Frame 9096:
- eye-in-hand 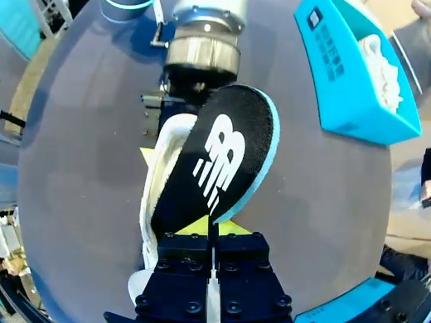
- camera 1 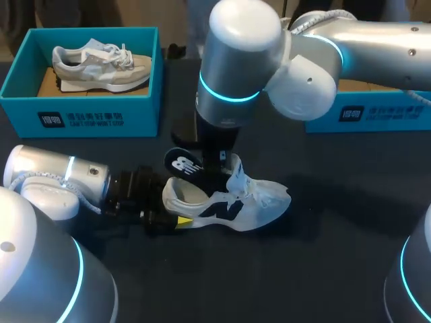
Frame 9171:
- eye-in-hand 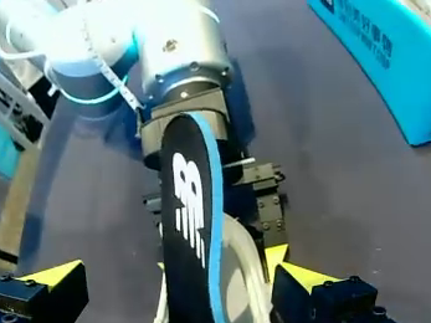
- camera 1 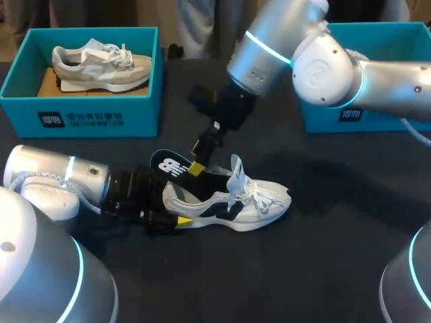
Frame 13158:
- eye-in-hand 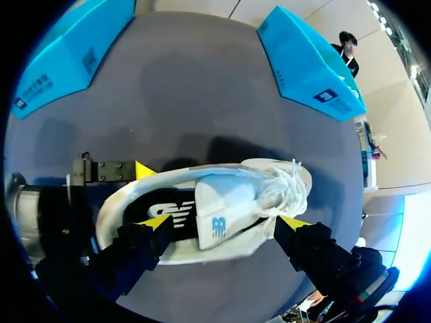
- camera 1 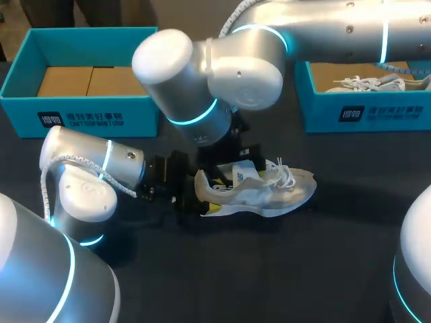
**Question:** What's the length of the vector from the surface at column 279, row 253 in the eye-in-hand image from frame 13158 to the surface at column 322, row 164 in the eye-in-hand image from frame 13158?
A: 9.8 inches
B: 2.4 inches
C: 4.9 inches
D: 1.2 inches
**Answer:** A

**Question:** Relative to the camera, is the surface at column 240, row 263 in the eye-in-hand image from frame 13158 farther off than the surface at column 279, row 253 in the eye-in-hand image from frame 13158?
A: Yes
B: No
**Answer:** B

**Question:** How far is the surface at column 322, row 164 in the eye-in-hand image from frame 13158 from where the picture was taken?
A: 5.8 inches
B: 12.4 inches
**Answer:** B

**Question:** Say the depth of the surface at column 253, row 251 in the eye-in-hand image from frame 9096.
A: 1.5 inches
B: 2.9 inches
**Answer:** B

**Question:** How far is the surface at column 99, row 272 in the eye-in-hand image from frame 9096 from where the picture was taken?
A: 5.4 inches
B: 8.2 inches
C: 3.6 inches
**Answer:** B

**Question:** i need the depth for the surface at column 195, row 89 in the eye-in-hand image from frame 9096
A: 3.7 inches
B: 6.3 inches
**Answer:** B

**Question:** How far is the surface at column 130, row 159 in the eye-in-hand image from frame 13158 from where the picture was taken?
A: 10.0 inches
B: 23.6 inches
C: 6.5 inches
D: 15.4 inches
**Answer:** C

